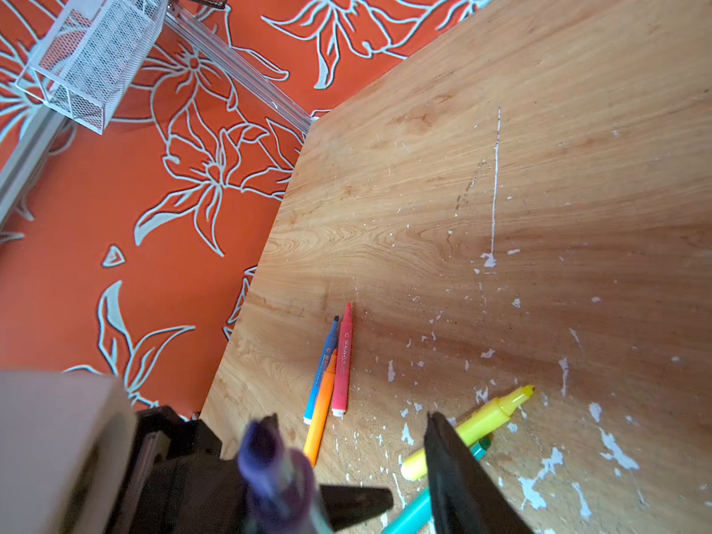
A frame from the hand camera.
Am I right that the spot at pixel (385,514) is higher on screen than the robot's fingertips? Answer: no
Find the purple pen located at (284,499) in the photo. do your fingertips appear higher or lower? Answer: higher
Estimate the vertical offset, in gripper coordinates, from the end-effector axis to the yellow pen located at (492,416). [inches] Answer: 4.0 inches down
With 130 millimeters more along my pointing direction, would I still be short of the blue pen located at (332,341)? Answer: yes
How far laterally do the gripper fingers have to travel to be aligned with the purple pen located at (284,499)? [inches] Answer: 0.6 inches left
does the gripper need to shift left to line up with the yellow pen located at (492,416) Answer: no
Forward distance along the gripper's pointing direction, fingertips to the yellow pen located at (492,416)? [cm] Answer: 7.9 centimeters
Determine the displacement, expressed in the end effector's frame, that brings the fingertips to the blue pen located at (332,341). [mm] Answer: 23 millimeters left; 172 millimeters down; 233 millimeters forward
